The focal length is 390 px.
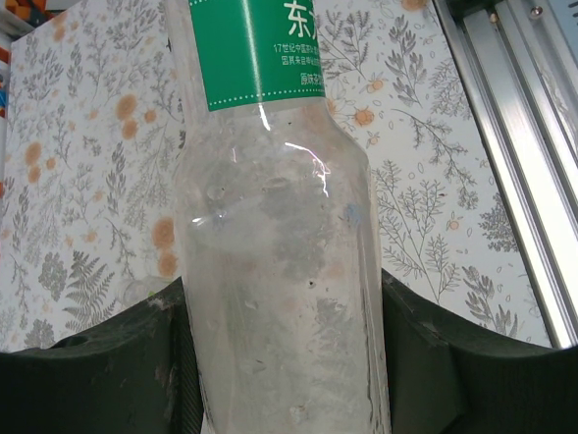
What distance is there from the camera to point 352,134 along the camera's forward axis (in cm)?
41.1

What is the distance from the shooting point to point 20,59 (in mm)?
713

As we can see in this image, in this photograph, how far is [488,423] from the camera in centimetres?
5.8

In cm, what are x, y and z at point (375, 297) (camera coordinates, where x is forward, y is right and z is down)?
(10.1, 2.3, 2.1)

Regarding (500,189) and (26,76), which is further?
(26,76)

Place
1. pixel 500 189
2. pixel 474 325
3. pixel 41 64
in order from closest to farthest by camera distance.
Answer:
pixel 474 325 → pixel 500 189 → pixel 41 64

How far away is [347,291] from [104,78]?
25.01 inches

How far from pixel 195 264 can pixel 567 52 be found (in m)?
0.406

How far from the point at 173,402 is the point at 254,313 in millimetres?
28

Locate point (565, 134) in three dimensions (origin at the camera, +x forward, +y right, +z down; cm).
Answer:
(33.2, 24.1, -7.2)

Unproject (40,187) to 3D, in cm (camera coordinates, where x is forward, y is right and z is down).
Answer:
(60.5, -39.3, -4.7)

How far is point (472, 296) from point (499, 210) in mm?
80

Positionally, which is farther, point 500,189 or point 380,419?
point 500,189

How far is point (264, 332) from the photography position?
0.092m

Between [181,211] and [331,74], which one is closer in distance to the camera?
[181,211]

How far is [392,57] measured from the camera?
0.414 metres

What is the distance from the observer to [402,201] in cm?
37.5

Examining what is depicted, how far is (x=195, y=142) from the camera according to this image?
0.327 feet

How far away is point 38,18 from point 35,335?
24.87 inches

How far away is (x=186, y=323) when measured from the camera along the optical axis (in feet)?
0.330

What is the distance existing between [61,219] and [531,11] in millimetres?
636

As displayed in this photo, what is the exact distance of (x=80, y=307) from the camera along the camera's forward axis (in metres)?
0.513

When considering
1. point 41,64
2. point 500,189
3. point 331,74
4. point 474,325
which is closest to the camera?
point 474,325
